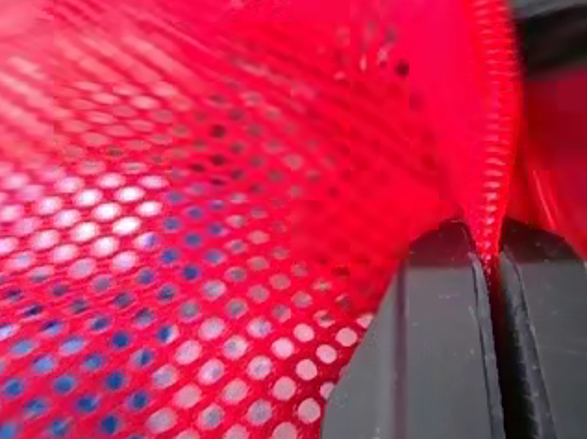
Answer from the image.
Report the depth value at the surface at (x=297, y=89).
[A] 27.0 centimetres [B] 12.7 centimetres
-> [B] 12.7 centimetres
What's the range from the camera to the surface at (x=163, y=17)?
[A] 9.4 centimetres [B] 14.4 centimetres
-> [B] 14.4 centimetres
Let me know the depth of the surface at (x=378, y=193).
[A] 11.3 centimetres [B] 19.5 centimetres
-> [A] 11.3 centimetres
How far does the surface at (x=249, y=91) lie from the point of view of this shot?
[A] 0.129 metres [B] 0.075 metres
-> [A] 0.129 metres
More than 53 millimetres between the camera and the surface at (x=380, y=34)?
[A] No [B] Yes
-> [B] Yes
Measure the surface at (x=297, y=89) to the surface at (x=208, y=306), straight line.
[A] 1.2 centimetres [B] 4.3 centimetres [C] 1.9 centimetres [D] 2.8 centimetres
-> [B] 4.3 centimetres
